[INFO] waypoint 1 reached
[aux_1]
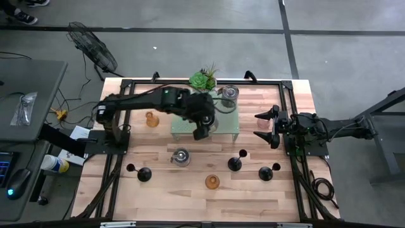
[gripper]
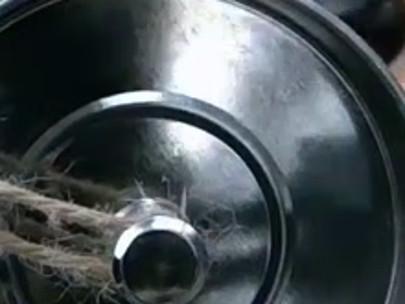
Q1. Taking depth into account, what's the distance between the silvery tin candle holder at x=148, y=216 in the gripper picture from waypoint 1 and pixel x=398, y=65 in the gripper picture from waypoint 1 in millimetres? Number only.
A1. 352

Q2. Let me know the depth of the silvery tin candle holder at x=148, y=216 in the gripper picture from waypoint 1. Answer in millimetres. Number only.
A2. 85

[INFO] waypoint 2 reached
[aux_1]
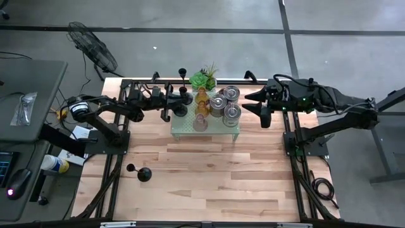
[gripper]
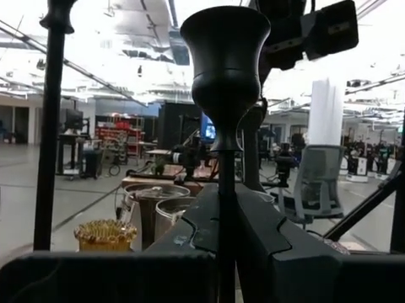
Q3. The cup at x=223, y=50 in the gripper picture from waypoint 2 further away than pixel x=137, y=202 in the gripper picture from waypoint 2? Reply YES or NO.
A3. NO.

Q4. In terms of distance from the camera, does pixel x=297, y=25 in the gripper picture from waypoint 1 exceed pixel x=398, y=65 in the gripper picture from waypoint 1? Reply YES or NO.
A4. NO.

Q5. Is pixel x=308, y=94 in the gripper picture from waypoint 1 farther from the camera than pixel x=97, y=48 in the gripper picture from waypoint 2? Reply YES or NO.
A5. NO.

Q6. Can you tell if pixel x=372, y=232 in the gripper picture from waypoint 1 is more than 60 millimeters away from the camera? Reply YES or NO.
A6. YES.

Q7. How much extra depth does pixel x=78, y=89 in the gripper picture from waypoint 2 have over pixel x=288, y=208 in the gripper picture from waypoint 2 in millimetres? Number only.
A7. 2824

